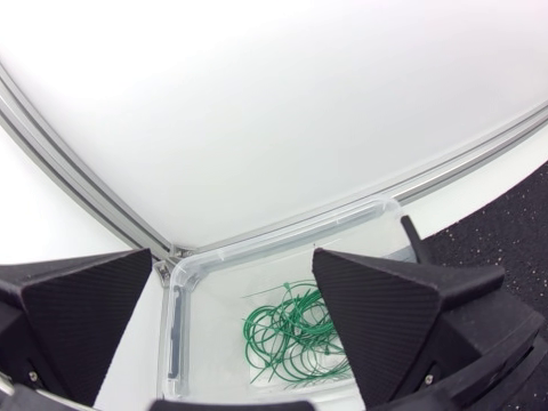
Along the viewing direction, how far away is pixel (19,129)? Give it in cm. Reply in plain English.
Pixel (19,129) is at a depth of 20.6 centimeters.
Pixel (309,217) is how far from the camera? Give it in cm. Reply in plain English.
In camera coordinates, pixel (309,217) has a depth of 46.3 centimeters.
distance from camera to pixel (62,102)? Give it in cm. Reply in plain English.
The distance from the camera to pixel (62,102) is 23.4 centimeters.
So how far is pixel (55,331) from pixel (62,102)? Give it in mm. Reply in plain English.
Pixel (55,331) and pixel (62,102) are 344 millimeters apart.
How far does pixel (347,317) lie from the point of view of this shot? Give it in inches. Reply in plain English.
From where the picture was taken, pixel (347,317) is about 2.8 inches away.
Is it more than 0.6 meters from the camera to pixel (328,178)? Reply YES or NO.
NO.
